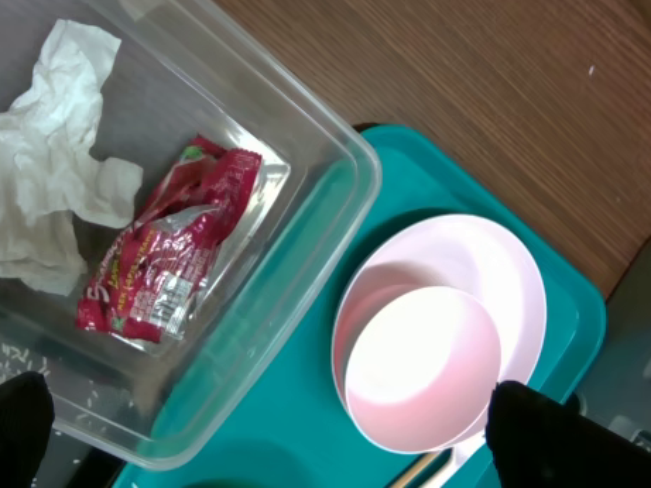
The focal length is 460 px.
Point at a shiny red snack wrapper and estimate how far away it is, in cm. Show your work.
Location: (136, 302)
Edges: (120, 337), (218, 145)
Size in the image = sqrt((218 - 120)**2 + (337 - 145)**2) = 216 px
Physical size ~ 12.7 cm
Distance from the camera = focal length * physical size / size in the image = 460 * 12.7 / 216 = 27.0 cm
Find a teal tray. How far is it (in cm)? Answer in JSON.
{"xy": [287, 443], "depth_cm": 34.5}
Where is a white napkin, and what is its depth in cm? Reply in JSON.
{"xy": [33, 178], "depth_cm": 24.2}
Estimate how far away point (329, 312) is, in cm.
33.6
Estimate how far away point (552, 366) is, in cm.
40.2
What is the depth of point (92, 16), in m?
0.263
